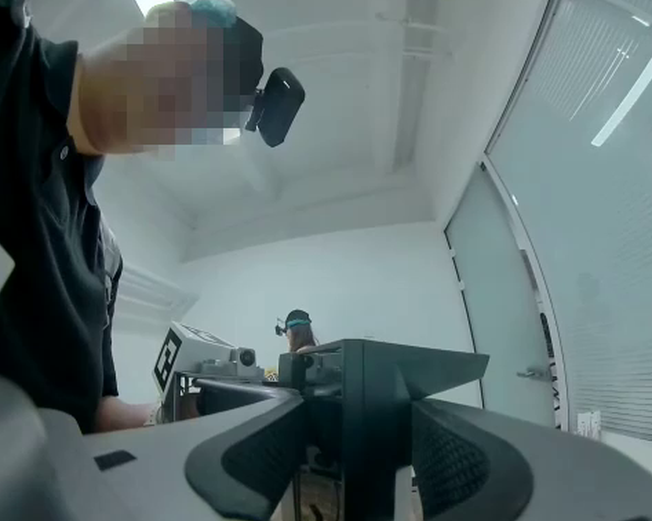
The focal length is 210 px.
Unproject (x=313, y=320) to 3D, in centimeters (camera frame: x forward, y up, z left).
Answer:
(186.9, -55.0, 12.2)

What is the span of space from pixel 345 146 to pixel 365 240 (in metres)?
1.207

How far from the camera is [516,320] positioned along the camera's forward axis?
0.889 meters

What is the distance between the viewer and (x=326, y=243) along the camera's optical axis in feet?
7.239

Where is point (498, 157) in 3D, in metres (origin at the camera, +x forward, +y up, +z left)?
(0.966, 0.665, -1.004)

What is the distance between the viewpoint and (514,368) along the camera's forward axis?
33.87 inches

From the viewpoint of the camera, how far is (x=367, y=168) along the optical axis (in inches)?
104.08

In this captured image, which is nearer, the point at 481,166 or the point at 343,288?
the point at 481,166

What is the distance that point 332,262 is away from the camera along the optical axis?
208.8 cm

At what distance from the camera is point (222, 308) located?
214.2cm

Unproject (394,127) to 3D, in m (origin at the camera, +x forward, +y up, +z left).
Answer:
(1.951, 1.407, -0.671)

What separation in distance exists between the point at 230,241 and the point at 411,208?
2193 mm

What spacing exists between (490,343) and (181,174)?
3.687 metres

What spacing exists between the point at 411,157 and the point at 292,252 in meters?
1.942

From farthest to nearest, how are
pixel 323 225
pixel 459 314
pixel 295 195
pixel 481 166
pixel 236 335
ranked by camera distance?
pixel 295 195
pixel 323 225
pixel 236 335
pixel 459 314
pixel 481 166

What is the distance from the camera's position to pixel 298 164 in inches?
100.92

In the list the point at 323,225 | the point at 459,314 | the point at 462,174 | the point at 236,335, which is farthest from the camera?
the point at 323,225

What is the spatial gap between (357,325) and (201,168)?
101.09 inches

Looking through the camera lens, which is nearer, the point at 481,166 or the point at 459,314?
the point at 481,166

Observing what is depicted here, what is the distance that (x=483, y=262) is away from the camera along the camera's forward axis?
49.75 inches

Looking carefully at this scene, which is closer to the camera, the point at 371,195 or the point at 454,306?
the point at 454,306

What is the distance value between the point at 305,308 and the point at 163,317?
188.2 centimetres

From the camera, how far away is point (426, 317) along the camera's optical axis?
5.473 feet
